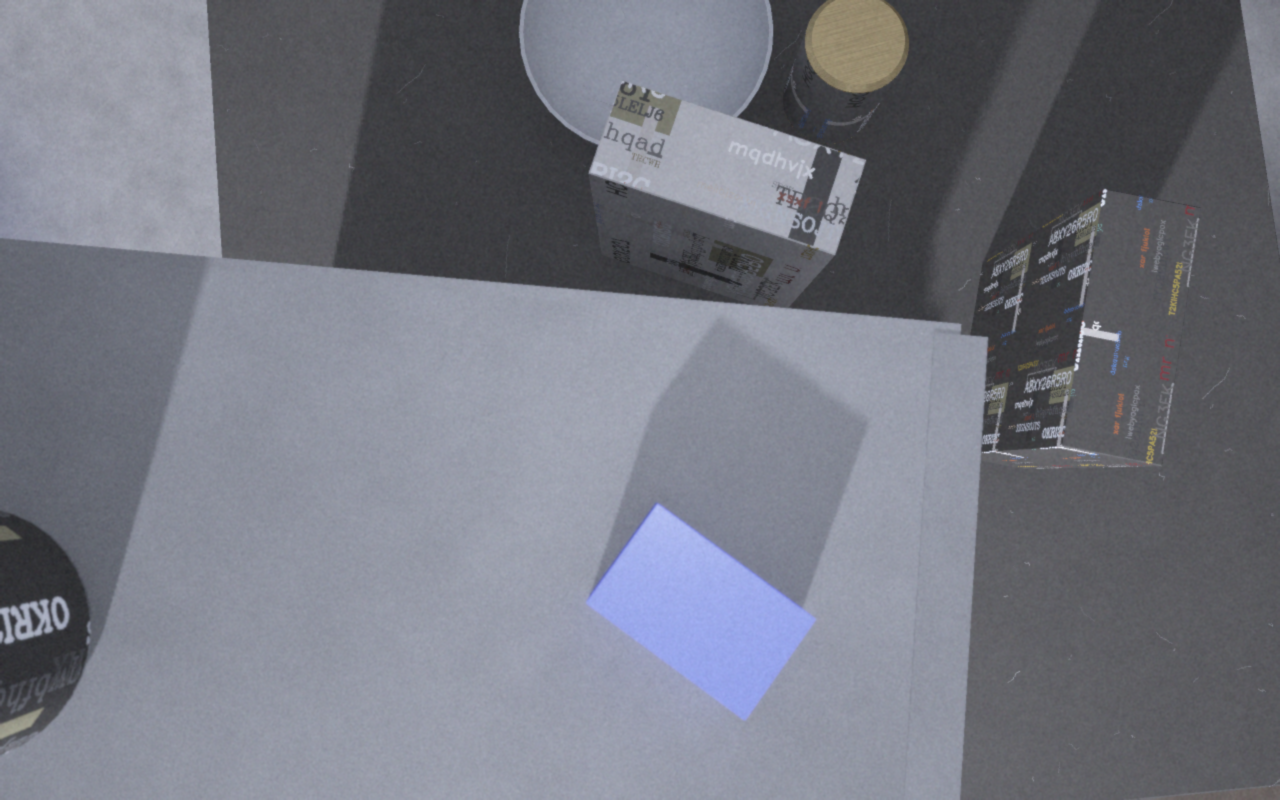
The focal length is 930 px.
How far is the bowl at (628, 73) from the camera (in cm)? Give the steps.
True span ≈ 18.3 cm
Edge pixels: (527, 73), (765, 73)
Span in pixels = 765 - 527 = 238 px
Depth = focal length * true span / span in pixels = 930 * 18.3 / 238 = 71.5 cm
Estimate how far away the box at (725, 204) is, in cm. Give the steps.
True span ≈ 15.3 cm
Edge pixels: (593, 161), (838, 242)
Span in pixels = sqrt((838 - 593)^2 + (242 - 161)^2) = 258 px
Depth = focal length * true span / span in pixels = 930 * 15.3 / 258 = 55.2 cm
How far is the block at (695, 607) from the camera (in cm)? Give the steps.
True span ≈ 5.5 cm
Edge pixels: (620, 552), (779, 668)
Span in pixels = sqrt((779 - 620)^2 + (668 - 552)^2) = 197 px
Depth = focal length * true span / span in pixels = 930 * 5.5 / 197 = 26.0 cm
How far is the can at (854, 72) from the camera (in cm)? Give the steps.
True span ≈ 7.0 cm
Edge pixels: (798, 51), (890, 86)
Span in pixels = sqrt((890 - 798)^2 + (86 - 51)^2) = 98 px
Depth = focal length * true span / span in pixels = 930 * 7.0 / 98 = 66.4 cm
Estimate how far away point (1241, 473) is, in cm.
74.3
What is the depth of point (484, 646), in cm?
27.9
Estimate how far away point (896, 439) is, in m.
0.284
